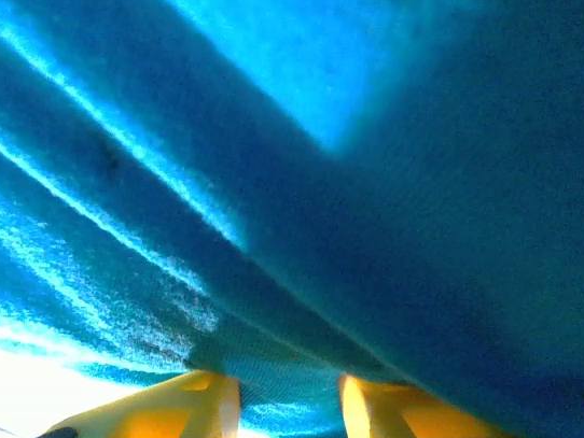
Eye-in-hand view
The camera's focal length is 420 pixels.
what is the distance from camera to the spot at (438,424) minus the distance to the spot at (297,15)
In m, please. 0.021 m
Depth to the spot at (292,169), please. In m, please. 0.058 m
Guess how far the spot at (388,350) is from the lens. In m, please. 0.067 m
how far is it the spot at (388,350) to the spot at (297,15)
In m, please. 0.050 m
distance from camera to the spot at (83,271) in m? 0.078 m
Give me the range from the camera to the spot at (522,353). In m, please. 0.065 m
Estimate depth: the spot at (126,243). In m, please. 0.069 m
